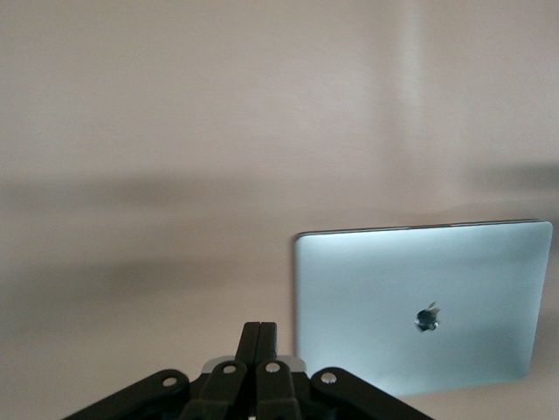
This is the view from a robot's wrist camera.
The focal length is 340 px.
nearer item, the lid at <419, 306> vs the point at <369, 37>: The point at <369, 37>.
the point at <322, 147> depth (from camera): 13.6 inches.
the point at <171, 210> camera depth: 13.2 inches.
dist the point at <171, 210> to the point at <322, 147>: 6.5 inches.
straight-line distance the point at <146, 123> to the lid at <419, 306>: 13.9 inches.
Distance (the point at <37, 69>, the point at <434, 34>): 14.7 inches.
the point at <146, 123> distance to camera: 12.4 inches.
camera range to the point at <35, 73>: 11.6 inches.
